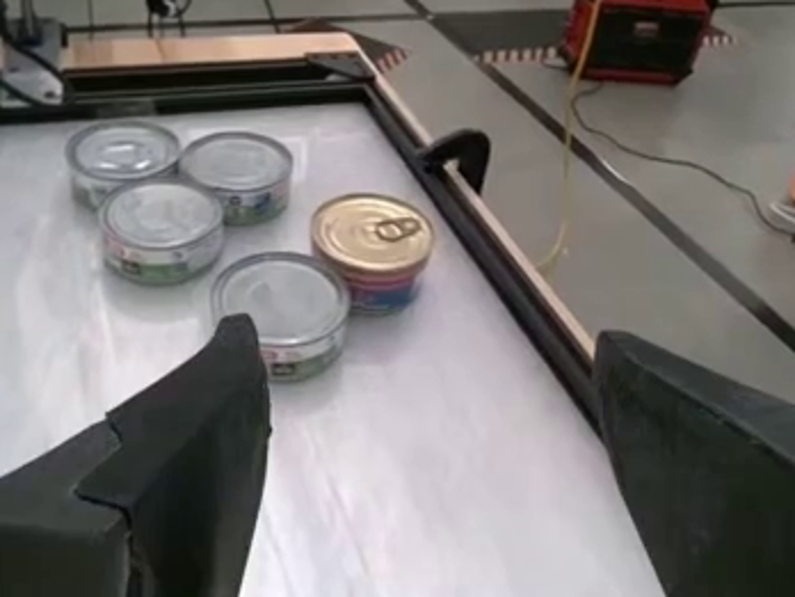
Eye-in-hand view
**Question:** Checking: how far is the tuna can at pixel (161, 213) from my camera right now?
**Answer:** 51.8cm.

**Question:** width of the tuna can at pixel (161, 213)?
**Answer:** 8.1cm.

